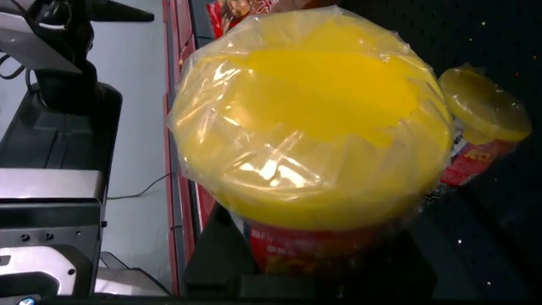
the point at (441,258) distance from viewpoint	34.6 centimetres
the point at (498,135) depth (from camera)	16.9 centimetres
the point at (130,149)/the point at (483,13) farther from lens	the point at (130,149)
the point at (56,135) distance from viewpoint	44.5 centimetres
